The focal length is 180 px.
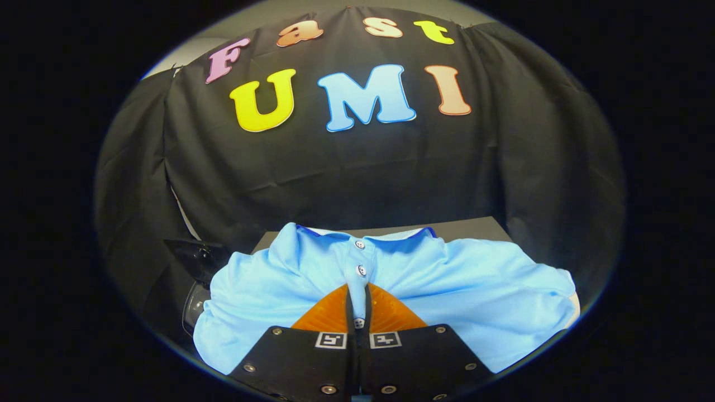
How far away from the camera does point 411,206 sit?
79.5 centimetres

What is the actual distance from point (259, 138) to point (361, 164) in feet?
1.545

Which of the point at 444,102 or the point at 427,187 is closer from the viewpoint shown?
the point at 444,102

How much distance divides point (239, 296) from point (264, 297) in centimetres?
3.8

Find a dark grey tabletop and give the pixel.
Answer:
[475,227]

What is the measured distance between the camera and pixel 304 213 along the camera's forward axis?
0.825 meters

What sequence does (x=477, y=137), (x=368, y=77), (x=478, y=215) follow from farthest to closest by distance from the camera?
(x=478, y=215), (x=477, y=137), (x=368, y=77)

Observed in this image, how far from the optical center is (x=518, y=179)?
53.1cm

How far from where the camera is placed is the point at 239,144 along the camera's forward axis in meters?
0.634

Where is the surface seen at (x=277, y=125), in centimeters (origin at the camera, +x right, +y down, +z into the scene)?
(-35.8, -39.8, 63.5)

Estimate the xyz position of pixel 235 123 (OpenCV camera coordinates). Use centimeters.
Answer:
(-57.6, -43.9, 58.6)

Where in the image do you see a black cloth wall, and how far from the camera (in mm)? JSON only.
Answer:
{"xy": [357, 167], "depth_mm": 727}

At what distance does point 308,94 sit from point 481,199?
3.083ft

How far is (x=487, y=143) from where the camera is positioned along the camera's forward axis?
60.5cm

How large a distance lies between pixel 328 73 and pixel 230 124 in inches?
19.56

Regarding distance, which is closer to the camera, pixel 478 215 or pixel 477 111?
pixel 477 111

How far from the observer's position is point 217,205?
697mm

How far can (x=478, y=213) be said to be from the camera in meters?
0.784

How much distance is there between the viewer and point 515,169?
530 millimetres
